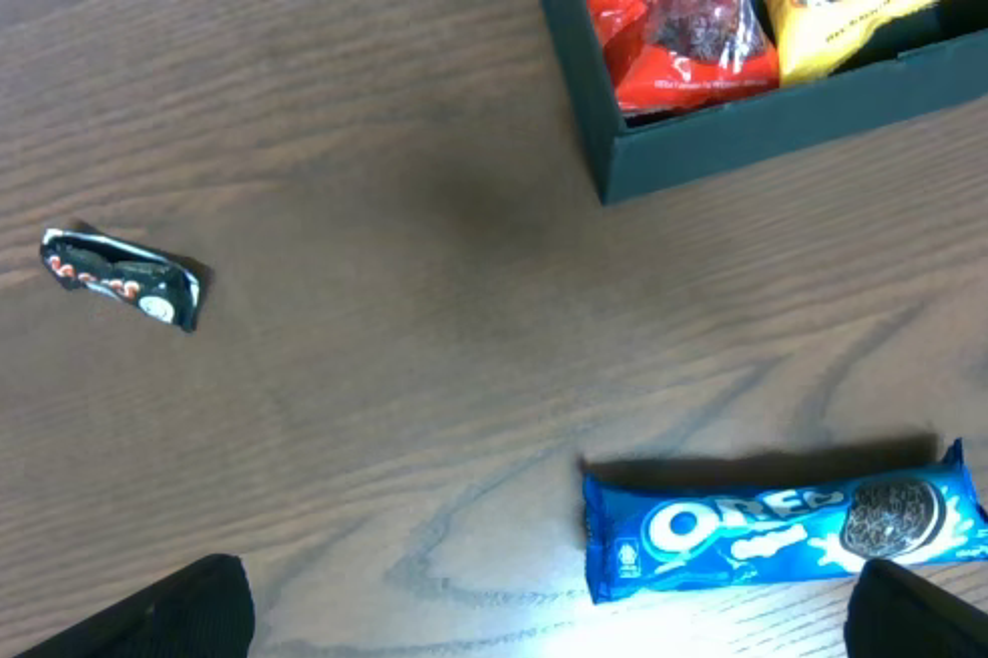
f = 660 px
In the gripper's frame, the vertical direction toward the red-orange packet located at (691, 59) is up.
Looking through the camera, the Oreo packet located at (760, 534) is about 27.6 cm away.
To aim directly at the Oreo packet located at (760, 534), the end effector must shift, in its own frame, down.
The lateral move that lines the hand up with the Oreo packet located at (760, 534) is 9.2 cm to the right.
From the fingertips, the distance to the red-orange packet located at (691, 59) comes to 25.7 cm.
